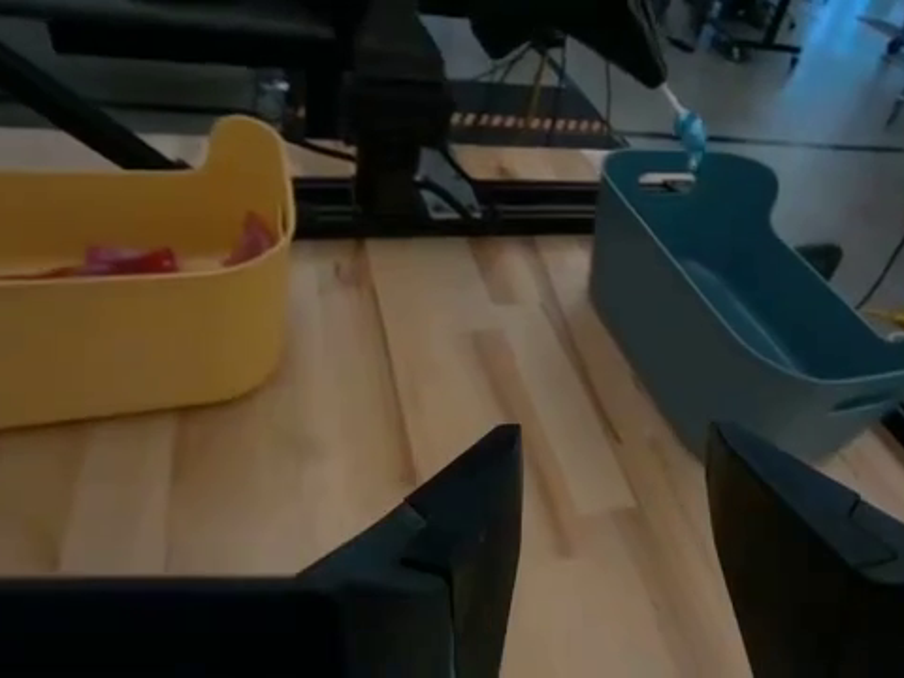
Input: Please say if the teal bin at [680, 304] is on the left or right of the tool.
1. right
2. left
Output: 1
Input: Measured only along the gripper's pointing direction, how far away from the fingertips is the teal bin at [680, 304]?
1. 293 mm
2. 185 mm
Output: 1
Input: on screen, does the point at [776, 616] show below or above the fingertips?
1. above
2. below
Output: 2
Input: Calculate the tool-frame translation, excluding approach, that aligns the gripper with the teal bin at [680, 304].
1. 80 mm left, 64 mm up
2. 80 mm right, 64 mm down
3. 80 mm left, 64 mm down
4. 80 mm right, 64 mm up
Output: 2
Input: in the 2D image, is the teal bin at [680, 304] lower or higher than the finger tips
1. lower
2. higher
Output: 2
